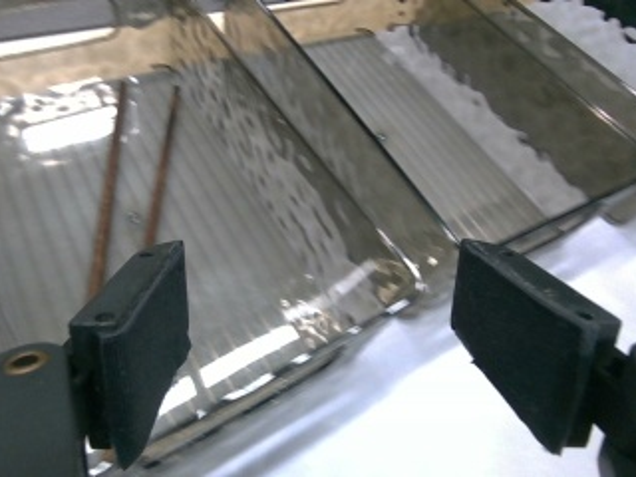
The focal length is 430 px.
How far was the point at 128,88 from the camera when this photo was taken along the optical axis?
0.301 meters

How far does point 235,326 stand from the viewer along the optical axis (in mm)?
221

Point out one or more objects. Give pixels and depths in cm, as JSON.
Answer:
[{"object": "chopsticks", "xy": [161, 165], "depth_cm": 26.5}]

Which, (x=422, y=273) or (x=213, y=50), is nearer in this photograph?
(x=422, y=273)

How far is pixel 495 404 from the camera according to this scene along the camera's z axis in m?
0.232

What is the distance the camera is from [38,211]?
0.763ft

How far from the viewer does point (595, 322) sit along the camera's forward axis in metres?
0.069

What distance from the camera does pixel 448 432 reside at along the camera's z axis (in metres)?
0.218

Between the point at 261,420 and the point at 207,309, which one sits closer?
the point at 261,420

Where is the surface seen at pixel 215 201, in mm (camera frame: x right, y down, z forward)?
(-63, -23, 262)

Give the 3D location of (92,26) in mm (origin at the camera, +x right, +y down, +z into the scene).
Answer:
(-149, -140, 273)

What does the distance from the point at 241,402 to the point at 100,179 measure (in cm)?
18.0

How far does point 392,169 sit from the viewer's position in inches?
8.13

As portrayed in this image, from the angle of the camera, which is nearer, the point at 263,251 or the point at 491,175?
the point at 263,251

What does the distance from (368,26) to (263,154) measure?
22.8 centimetres

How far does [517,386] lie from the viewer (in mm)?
84

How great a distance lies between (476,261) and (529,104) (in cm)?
25.3

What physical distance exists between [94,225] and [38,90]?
4.88 inches
